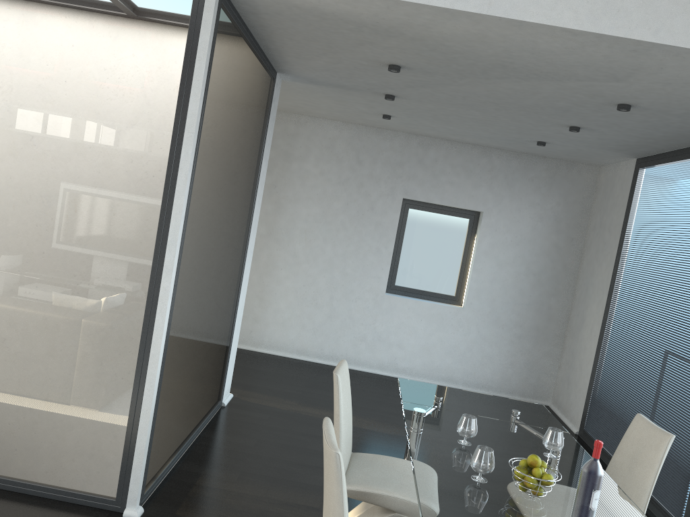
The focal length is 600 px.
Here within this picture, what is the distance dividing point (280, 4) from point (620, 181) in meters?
4.19

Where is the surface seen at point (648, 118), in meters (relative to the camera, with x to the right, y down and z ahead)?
(2.04, -0.94, 4.02)

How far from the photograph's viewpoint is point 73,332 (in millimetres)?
3020

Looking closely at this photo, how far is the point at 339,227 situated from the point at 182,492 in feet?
12.4

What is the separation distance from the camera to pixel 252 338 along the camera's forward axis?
6.80m

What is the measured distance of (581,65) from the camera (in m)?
3.16

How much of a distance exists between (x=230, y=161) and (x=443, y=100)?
1819 mm

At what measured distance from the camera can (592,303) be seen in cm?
603

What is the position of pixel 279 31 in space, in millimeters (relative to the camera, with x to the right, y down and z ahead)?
(-387, -1340, 3521)

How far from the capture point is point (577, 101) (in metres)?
3.91

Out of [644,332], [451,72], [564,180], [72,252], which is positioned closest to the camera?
[72,252]

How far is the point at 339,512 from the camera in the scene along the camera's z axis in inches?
75.1

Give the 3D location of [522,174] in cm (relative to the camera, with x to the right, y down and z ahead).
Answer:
(195, -92, 655)

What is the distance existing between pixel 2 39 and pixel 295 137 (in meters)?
3.87

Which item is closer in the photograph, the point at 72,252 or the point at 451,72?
the point at 72,252

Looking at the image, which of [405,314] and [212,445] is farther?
[405,314]

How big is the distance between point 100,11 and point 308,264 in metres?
4.09

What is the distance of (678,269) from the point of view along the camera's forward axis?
178 inches

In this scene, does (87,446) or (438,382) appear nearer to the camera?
(87,446)

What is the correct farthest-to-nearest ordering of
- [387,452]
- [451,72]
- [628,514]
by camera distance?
[387,452] → [451,72] → [628,514]

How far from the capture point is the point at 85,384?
304 cm

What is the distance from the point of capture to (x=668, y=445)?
9.13 feet

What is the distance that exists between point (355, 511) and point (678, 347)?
274cm
